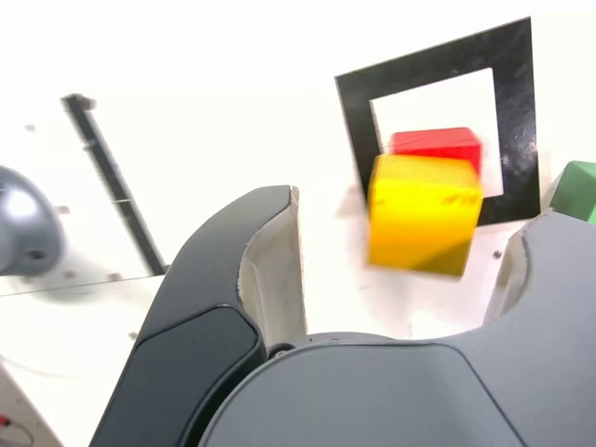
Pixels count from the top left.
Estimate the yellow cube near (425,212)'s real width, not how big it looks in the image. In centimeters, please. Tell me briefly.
Width-wise, the yellow cube near (425,212) comes in at 4.0 centimeters.

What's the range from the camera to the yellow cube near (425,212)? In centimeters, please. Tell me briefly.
The camera is separated from the yellow cube near (425,212) by 14.1 centimeters.

